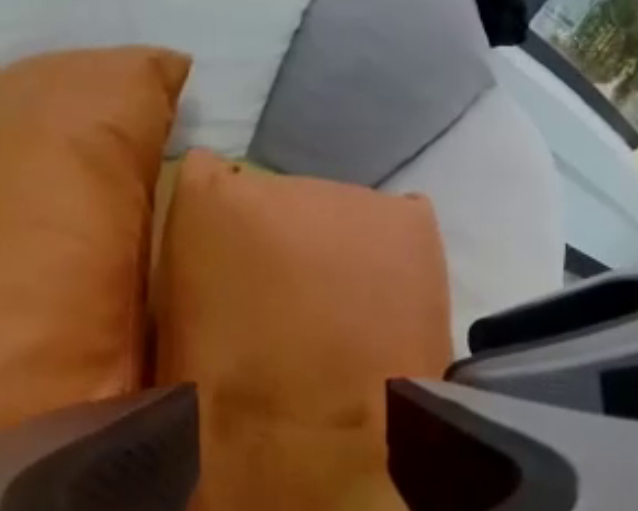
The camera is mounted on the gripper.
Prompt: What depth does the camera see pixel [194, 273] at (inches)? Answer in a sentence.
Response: By my estimate, pixel [194, 273] is 5.6 inches from the camera.

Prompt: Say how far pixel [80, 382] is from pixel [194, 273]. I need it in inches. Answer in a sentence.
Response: distance from pixel [80, 382] to pixel [194, 273] is roughly 2.6 inches

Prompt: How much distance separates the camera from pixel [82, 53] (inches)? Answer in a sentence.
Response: Looking through the camera, pixel [82, 53] is about 5.8 inches away.

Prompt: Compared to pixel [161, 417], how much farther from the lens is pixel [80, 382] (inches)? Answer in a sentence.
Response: The depth of pixel [80, 382] minus the depth of pixel [161, 417] comes out to 0.9 inches.

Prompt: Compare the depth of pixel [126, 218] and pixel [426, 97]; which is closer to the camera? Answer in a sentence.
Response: Depth-wise, of pixel [126, 218] and pixel [426, 97], the nearer is pixel [126, 218].

